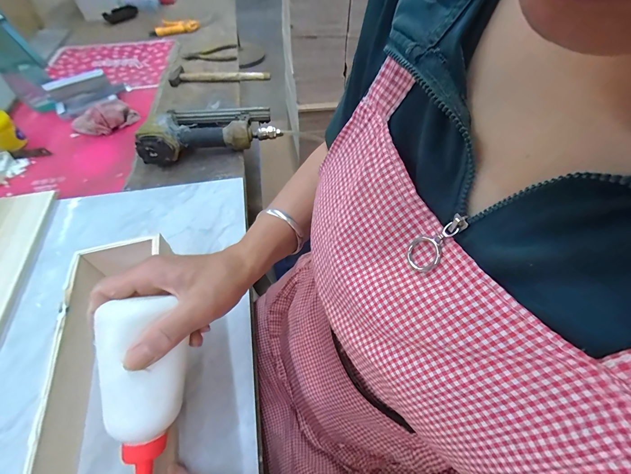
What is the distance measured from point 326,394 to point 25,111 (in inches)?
34.77

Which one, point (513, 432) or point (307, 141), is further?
point (307, 141)

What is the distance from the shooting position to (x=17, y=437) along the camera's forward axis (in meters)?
0.289

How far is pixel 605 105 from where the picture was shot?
0.107 m

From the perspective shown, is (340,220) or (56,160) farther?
(56,160)

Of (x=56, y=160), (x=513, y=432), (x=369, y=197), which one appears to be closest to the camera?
(x=513, y=432)

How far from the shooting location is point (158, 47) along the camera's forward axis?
0.857 metres

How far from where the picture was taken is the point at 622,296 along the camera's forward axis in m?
0.105

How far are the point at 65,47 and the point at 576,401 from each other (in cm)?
126.2

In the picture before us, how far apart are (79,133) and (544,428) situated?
32.94 inches

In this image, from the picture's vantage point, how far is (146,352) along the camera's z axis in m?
0.205

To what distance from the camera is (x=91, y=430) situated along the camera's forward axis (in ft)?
0.967

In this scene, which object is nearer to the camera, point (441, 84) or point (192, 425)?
point (441, 84)

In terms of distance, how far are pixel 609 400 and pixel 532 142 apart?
10.4 cm

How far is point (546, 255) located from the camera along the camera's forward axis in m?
0.122

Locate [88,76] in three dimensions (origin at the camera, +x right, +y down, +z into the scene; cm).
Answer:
(-50.5, -35.7, 64.9)

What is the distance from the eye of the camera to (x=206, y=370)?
325mm

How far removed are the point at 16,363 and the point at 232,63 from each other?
787mm

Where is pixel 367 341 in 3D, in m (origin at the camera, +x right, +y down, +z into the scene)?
(0.034, 0.069, 0.192)

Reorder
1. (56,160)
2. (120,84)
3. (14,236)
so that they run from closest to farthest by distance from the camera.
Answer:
1. (14,236)
2. (56,160)
3. (120,84)

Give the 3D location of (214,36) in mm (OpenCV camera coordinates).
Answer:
(-309, -614, 894)

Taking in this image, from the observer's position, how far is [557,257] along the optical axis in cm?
11.9

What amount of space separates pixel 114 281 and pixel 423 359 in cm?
23.2
